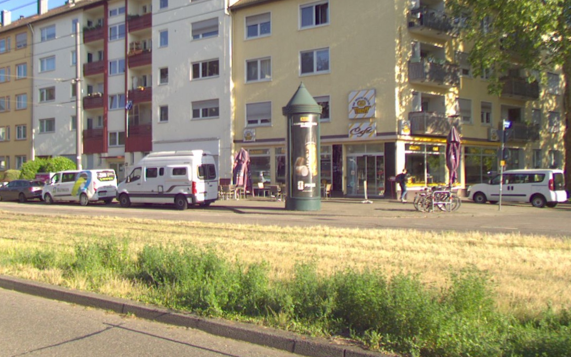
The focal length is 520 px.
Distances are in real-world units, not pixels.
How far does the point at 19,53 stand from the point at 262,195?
1158 inches

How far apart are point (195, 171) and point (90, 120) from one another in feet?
74.4

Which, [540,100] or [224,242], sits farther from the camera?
[540,100]

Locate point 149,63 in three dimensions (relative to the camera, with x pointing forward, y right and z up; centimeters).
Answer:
(3812, -1019, 847)

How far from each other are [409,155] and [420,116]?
465 cm

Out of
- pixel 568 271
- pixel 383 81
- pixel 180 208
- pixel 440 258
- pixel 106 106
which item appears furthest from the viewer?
pixel 106 106

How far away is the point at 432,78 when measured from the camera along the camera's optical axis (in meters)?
30.8

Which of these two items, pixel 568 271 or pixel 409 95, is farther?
pixel 409 95

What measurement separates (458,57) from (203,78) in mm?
17231

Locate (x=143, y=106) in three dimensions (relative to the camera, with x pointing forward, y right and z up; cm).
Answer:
(3915, -1091, 543)

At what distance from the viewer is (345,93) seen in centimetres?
3129

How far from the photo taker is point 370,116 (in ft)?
99.7

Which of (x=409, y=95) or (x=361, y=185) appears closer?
(x=409, y=95)

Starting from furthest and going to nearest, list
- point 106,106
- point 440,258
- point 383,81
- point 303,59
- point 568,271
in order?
1. point 106,106
2. point 303,59
3. point 383,81
4. point 440,258
5. point 568,271

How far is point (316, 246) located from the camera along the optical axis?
1023 centimetres

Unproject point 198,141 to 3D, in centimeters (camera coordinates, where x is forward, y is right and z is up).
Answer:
(3546, -596, 248)

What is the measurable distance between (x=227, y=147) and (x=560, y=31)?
20.1 meters

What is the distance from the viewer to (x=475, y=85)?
116 feet

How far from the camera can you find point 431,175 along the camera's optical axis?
34.2 metres

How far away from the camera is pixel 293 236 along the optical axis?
12.2m

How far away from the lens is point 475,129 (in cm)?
3542

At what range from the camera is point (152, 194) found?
25.5 meters

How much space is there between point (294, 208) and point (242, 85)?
575 inches
